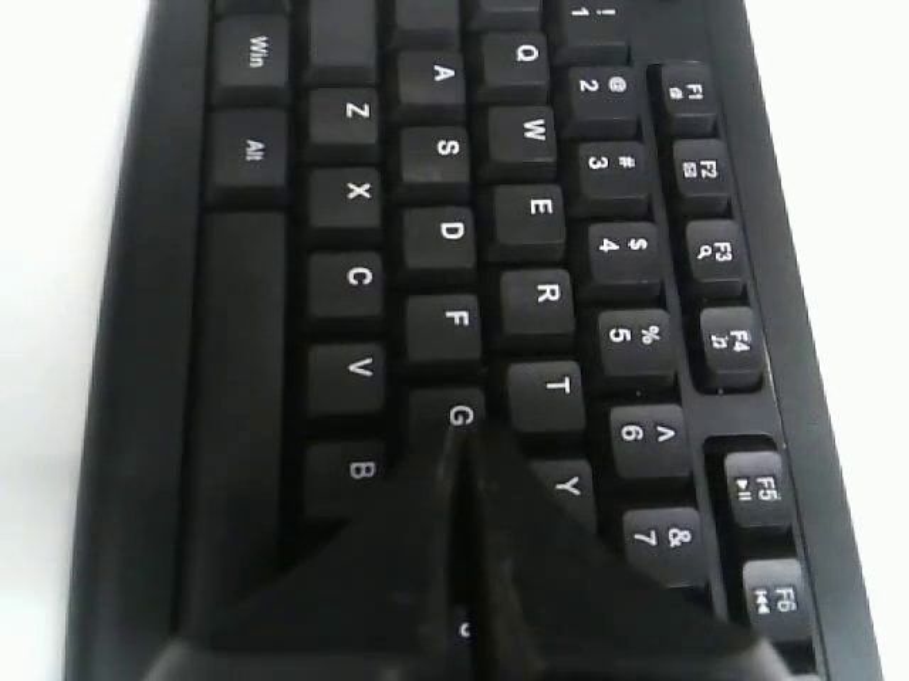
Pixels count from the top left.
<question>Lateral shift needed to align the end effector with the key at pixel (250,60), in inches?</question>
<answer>Left by 1.8 in.</answer>
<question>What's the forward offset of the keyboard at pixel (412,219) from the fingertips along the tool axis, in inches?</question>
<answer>1.6 in.</answer>
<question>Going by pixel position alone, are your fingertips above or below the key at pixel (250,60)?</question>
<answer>Below.</answer>
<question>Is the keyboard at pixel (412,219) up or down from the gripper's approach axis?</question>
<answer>Up.</answer>
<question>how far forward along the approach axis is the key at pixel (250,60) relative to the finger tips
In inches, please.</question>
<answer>2.4 in.</answer>
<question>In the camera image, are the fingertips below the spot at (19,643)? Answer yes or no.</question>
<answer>No.</answer>
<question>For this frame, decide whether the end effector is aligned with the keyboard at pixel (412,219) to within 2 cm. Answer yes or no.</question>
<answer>No.</answer>
